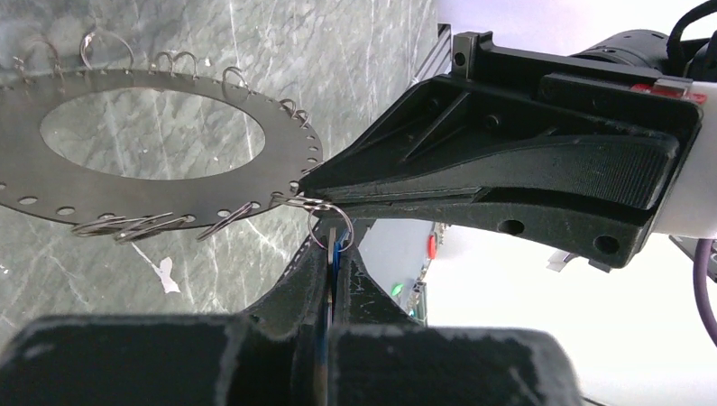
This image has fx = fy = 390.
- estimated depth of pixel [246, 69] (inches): 11.7
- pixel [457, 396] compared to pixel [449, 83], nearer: pixel [457, 396]
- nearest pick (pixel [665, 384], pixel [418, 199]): pixel [418, 199]
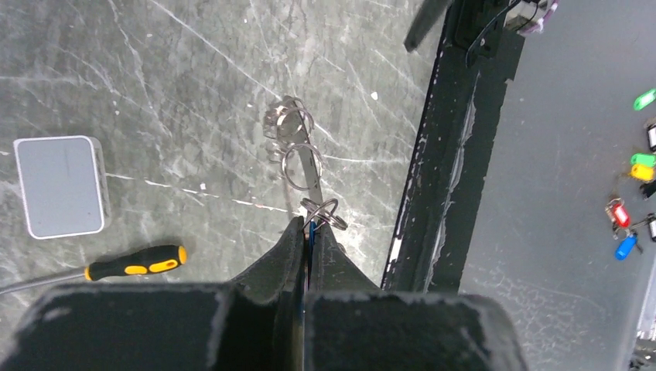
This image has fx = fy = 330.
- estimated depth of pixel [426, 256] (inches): 18.6
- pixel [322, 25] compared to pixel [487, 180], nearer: pixel [322, 25]
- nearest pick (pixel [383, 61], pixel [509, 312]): pixel [383, 61]
